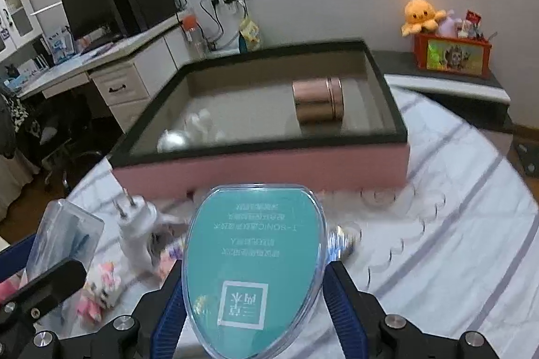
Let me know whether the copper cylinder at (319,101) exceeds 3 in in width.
no
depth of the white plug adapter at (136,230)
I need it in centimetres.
20.7 cm.
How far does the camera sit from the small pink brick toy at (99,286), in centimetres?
That's 21.7 cm.
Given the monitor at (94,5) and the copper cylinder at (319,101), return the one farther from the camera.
The monitor is farther.
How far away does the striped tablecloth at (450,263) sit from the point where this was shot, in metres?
It's roughly 0.168 m from the lens.
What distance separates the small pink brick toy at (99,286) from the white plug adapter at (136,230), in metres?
Close to 0.070 m.
